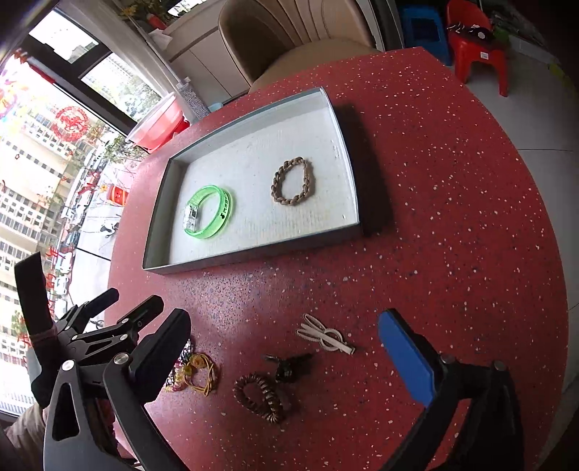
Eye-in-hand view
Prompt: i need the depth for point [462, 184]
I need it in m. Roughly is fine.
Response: 0.16 metres

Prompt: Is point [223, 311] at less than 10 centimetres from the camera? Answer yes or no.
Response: no

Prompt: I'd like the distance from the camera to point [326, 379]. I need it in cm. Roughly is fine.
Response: 16 centimetres

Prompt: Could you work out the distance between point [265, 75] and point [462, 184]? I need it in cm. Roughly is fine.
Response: 73 centimetres

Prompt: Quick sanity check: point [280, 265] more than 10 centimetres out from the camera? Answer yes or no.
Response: yes

